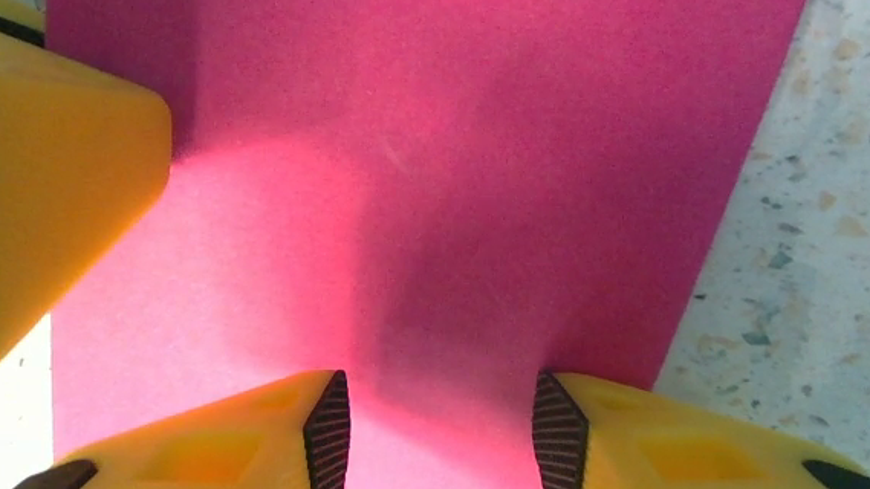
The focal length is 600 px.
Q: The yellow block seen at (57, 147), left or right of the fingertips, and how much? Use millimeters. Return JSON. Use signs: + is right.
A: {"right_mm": -41}
